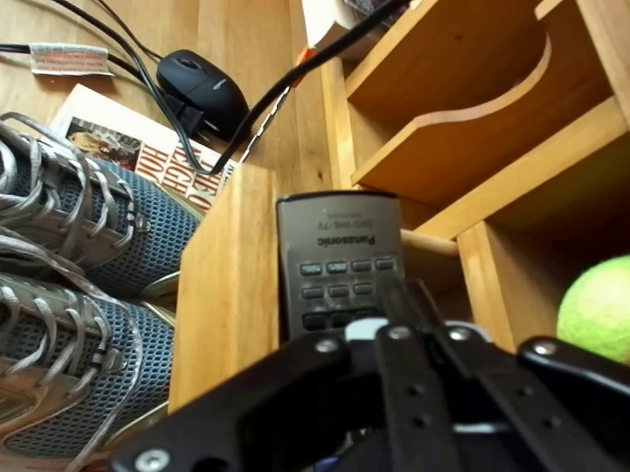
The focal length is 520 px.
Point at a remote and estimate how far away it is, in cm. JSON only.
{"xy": [340, 243], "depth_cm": 17.2}
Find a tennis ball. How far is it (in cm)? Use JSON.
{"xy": [628, 313], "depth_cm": 18.9}
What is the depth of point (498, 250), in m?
0.24
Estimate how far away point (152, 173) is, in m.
0.43
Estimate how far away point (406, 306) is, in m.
0.14
